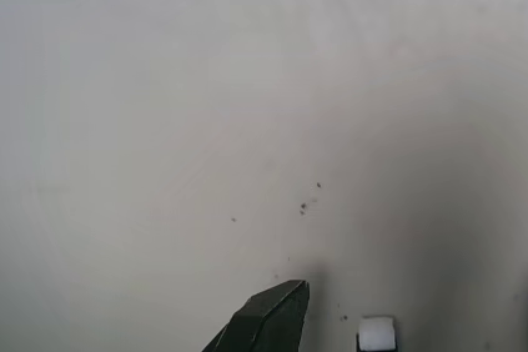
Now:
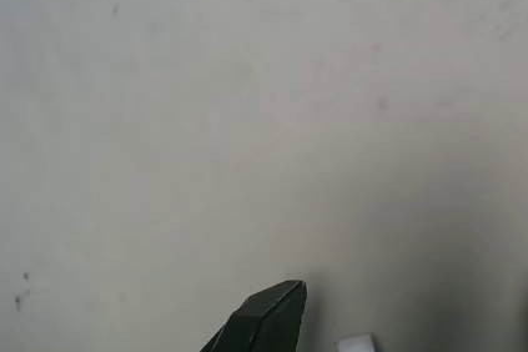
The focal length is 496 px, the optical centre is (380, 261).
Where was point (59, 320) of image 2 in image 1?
[295, 207]
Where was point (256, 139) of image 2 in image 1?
out of view
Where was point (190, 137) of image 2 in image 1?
[482, 54]
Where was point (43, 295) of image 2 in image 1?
[288, 179]
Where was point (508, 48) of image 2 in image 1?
out of view
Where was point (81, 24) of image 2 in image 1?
out of view
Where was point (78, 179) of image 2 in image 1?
[361, 69]
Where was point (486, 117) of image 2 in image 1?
out of view
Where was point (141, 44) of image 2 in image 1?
out of view
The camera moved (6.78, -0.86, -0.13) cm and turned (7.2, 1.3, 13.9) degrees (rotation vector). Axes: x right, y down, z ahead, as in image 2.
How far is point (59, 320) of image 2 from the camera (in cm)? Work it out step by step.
Match in image 1: (295, 207)
Lens distortion: small
Without the rotation = (295, 207) rotated by (-7.2, -1.3, -13.9) degrees = (281, 292)
Shift in x = 281 − 59 = 222 px
Pixels from centre = 281 − 380 = -99 px
Depth = (focal length × move right − pixels from centre × move ahead) ÷ shift = (496 × 6.78 − (-99) × (-0.13)) ÷ 222 = (3362.88 − 12.87) ÷ 222 = 3350.01 ÷ 222 = 15.1 cm
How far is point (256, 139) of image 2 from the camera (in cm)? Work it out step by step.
Match in image 1: out of view, so can't triangulate
Depth by eye ≈ 14.6 cm
